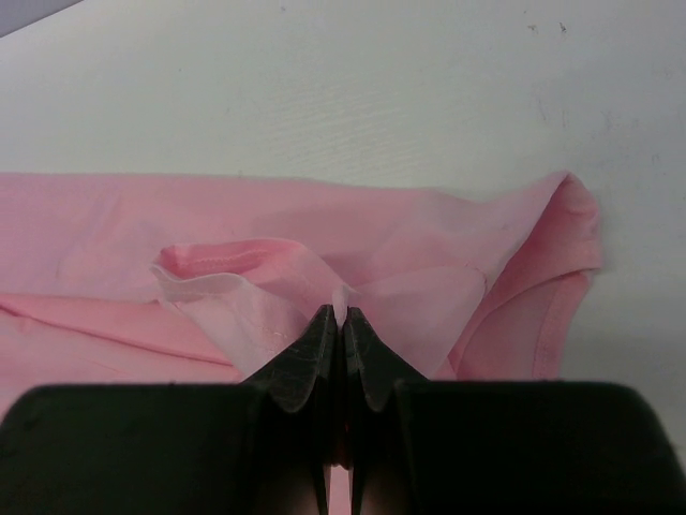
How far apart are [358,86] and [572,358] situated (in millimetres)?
211

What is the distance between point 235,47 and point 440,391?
1.168 ft

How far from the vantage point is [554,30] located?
24.5cm

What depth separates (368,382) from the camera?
79 mm

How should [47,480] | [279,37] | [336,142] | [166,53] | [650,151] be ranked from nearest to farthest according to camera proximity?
[47,480] < [650,151] < [336,142] < [279,37] < [166,53]

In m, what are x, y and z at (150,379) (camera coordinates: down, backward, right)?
(0.090, -0.307, -0.140)

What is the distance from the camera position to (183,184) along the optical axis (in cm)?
32.4

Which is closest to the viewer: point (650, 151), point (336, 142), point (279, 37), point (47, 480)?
point (47, 480)

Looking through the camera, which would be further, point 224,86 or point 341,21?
point 224,86

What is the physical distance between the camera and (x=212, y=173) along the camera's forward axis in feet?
1.041

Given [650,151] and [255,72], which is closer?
[650,151]

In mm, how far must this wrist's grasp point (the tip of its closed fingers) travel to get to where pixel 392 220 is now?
121

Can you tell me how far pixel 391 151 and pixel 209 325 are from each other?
156 millimetres

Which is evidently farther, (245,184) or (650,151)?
(245,184)

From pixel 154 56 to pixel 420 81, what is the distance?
0.780ft

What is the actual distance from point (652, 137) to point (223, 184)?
0.266 m

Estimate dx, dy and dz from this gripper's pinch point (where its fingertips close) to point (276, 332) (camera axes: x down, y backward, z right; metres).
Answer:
(0.012, -0.023, -0.023)

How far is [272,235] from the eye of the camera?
286 mm

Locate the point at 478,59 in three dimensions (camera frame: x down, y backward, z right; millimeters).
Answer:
(-121, -258, 85)

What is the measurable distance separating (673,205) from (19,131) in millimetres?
534

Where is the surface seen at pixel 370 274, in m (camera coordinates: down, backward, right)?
(0.011, -0.250, 0.017)

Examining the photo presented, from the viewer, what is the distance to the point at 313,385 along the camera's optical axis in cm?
7.6

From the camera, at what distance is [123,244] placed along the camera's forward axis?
0.334 m

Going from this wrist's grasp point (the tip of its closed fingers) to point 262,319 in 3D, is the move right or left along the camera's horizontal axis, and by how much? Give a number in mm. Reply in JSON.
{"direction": "left", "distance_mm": 30}

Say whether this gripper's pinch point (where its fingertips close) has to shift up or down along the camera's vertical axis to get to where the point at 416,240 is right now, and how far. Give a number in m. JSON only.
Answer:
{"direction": "up", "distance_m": 0.028}

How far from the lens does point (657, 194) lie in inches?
8.43

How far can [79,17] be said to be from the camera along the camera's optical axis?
1.331 feet
